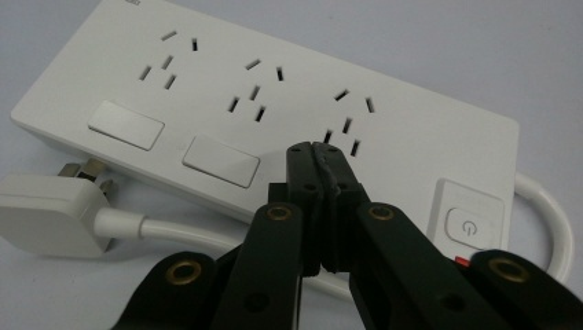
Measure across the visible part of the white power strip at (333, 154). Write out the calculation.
Actual size ≈ 21.3 cm
Edges: (55, 60), (509, 214)
Apparent size = √((509 − 55)² + (214 − 60)²) = 479 px
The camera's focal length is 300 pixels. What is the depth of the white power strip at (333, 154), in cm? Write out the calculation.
Depth = focal length × actual size ÷ apparent size = 300 × 21.3 ÷ 479 = 13.3 cm
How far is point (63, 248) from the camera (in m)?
0.120
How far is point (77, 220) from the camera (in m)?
0.106
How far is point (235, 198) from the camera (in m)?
0.120
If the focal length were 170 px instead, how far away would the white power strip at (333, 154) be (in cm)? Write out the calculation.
Depth = focal length × actual size ÷ apparent size = 170 × 21.3 ÷ 479 = 7.6 cm
